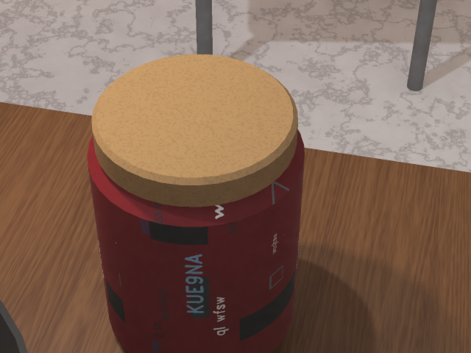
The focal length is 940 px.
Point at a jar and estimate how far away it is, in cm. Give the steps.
Pixel: (197, 205)
Edge pixels: (93, 203), (301, 203)
Apparent span = 301 − 93 = 208 px
Real span ≈ 8.4 cm
Distance from the camera = focal length × real span ÷ apparent span = 940 × 8.4 ÷ 208 = 38.0 cm
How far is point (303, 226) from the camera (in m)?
0.495
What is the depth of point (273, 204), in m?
0.361
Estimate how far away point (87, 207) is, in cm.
50.5
